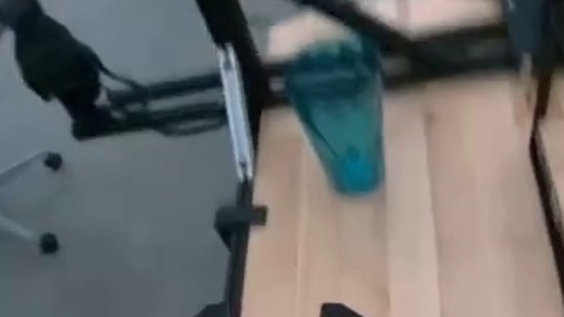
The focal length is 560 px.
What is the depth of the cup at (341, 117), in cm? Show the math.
Actual span ≈ 7.6 cm
Endpoints: (299, 119), (380, 116)
Apparent span = √((380 − 299)² + (119 − 116)²) = 81 px
Depth = focal length × actual span / apparent span = 560 × 7.6 / 81 = 52.5 cm
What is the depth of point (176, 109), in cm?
72.8
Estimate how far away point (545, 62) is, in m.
0.538
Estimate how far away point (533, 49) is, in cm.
59.5
